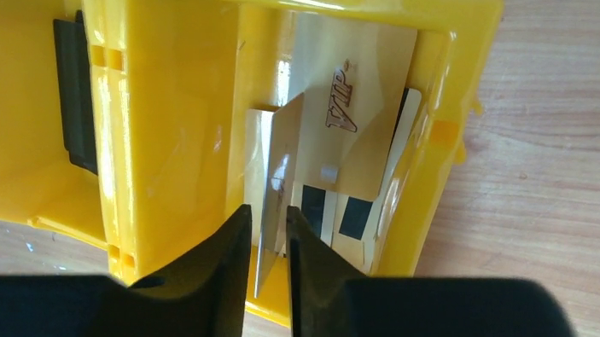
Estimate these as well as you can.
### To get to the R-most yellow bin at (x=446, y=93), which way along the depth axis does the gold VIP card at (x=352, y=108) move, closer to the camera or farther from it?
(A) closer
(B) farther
(A) closer

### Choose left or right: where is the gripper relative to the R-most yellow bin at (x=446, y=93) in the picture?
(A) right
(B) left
(B) left

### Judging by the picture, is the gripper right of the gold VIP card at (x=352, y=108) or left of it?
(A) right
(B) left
(B) left

